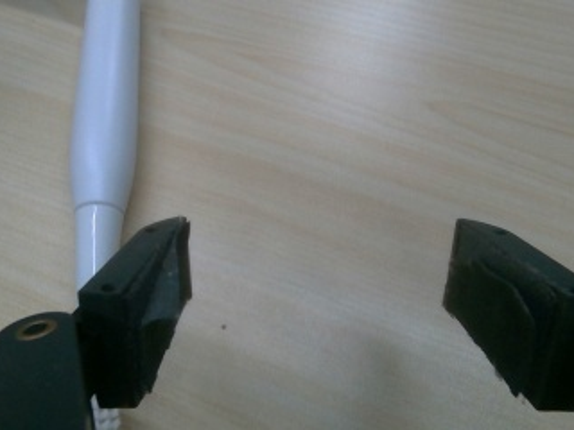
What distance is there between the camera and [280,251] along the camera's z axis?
15.0 cm

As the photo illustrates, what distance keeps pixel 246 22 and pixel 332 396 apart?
7.73 inches

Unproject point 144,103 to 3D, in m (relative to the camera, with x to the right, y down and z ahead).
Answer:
(-0.069, -0.054, 0.187)

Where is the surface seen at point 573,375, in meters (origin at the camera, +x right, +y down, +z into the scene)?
(0.049, 0.027, 0.066)

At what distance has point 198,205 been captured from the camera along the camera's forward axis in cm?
15.9

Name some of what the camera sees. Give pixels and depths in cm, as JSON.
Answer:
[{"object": "thick barrel", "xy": [106, 108], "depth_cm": 16.4}]

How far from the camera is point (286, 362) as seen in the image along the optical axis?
5.12 inches

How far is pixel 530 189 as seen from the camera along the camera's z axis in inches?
6.60

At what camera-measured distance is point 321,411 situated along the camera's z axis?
123 mm

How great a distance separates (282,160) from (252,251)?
45mm

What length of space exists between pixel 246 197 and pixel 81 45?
0.376 feet

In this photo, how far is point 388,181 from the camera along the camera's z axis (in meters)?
0.168

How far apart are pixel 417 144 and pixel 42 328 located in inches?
6.31

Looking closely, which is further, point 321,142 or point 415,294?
point 321,142

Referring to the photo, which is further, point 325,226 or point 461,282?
point 325,226

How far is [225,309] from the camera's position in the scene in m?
0.138

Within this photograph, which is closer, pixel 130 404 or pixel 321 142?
pixel 130 404

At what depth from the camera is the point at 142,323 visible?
6.8cm
